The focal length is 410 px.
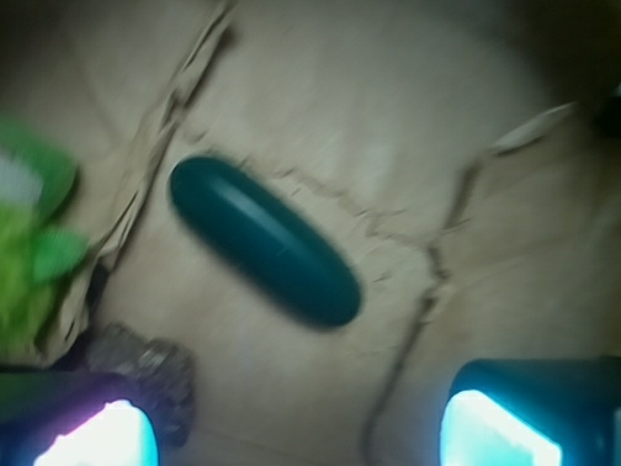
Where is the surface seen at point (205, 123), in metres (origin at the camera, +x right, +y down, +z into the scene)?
(-0.035, -0.036, 0.134)

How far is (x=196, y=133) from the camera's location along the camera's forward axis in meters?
0.132

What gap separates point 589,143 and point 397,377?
113 millimetres

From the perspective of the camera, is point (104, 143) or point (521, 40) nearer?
point (104, 143)

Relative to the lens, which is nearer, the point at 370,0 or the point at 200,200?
the point at 200,200

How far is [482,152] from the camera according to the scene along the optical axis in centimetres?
15.3

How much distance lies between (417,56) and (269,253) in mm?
92

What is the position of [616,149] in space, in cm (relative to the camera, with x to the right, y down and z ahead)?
(11.5, -3.1, 15.2)

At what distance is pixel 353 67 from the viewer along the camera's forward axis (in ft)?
0.478

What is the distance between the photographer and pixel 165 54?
13.0 centimetres

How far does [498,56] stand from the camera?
0.508ft

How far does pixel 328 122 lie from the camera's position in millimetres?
143

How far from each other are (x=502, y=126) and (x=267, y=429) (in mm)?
137

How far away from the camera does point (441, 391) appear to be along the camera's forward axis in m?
0.141

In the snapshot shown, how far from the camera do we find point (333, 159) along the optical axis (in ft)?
0.468

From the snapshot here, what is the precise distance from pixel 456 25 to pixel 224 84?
87 mm

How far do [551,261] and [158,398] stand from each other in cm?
14.3

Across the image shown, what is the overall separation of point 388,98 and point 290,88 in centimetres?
3.5

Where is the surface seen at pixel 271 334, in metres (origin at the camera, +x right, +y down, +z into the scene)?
(-0.013, 0.034, 0.135)

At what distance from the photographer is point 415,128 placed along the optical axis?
0.149 meters
